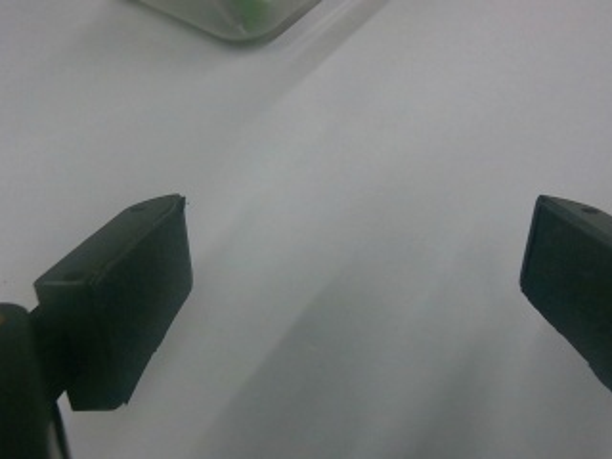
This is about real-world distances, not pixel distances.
<question>Tell me how far it is between the point at x=25, y=215 and the point at x=370, y=87. Roughly is fine. Don't use digits.</question>
<answer>fifteen centimetres</answer>
<question>Report the depth value at the point at x=511, y=270. Roughly is fine. Don't use digits.</question>
<answer>twelve centimetres</answer>
<question>Checking: how far is the point at x=228, y=264 from the point at x=308, y=102? Roughly is fine. Don't use digits.</question>
<answer>eight centimetres</answer>
<question>How far into the scene is the point at x=538, y=27, counting from the camera? Roughly is fine. Don't use digits.</question>
<answer>eighteen centimetres</answer>
